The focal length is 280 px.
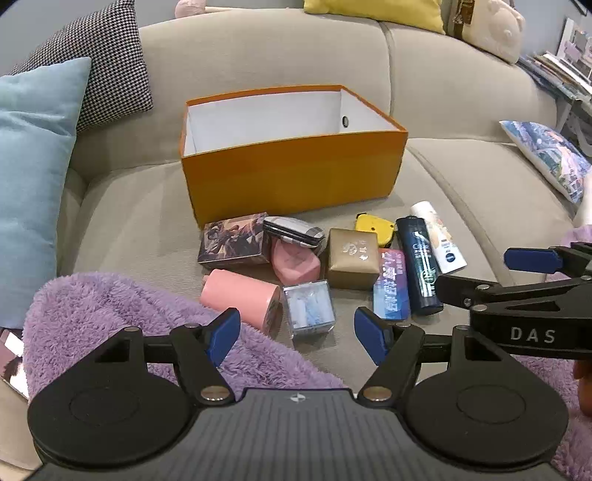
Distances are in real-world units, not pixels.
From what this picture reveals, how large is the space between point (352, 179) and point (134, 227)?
0.338m

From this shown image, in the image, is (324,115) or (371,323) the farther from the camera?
(324,115)

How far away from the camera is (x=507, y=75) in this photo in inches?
23.06

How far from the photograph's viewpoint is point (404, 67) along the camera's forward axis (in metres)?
0.527

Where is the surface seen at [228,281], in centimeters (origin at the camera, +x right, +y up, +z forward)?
(-7.0, -3.5, 27.6)

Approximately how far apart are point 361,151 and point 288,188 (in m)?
0.109

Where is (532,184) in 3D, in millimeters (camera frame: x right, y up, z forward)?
(632, 170, 535)

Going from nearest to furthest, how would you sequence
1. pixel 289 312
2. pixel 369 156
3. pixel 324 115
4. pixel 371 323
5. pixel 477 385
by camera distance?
1. pixel 477 385
2. pixel 371 323
3. pixel 289 312
4. pixel 369 156
5. pixel 324 115

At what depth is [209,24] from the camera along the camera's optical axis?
395 mm

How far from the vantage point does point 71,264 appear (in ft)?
1.107

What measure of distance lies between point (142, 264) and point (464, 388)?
15.10 inches

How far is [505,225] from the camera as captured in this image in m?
0.430

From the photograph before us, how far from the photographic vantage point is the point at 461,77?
0.564 meters

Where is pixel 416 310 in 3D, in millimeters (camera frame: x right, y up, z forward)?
(146, -76, 312)

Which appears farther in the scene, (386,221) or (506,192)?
(506,192)

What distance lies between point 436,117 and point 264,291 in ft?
2.111

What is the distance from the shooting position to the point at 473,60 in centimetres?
55.1

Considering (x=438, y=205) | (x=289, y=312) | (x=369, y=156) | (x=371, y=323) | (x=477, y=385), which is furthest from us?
(x=438, y=205)

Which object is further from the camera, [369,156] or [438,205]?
[438,205]

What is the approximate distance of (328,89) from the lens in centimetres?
48.7

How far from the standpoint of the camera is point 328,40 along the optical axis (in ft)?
1.519

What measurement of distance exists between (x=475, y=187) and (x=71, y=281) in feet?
2.202

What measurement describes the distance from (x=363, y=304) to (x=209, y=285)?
0.586 feet
